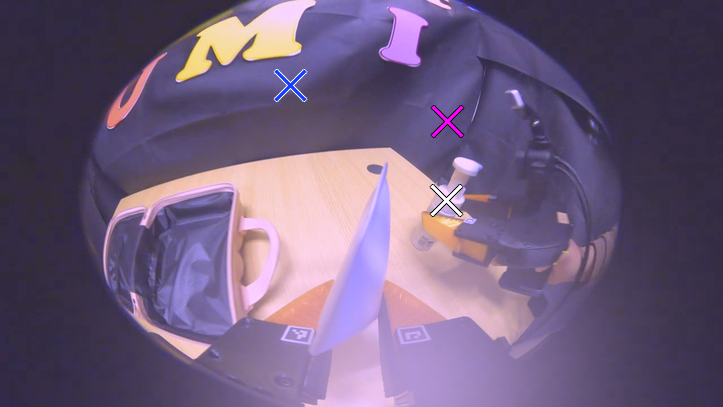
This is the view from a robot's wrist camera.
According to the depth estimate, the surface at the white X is 23.4cm from the camera.
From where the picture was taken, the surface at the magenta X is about 54.9cm away.
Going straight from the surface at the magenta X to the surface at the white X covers 51.3cm.
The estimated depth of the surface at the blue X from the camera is 32.2cm.
